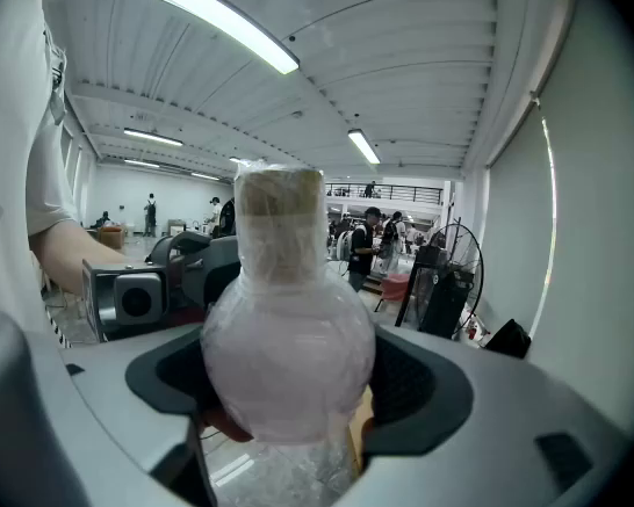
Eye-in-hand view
> Does point (309, 153) sit beyond the 19 feet mark from the camera? Answer yes or no.
no
> Let me know the depth of point (231, 138). (Unit: feet)
10.4 feet
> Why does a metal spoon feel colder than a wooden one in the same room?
Metal conducts heat away from your hand faster than wood does.
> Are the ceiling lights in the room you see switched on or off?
The ceiling lights are switched on.
> Along the viewing direction, how far away is the point near (287, 348)? (Unit: feet)
0.2 feet
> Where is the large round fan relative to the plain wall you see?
The fan is to the left of the plain wall on the right side of your view.
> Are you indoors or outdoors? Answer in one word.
Indoors
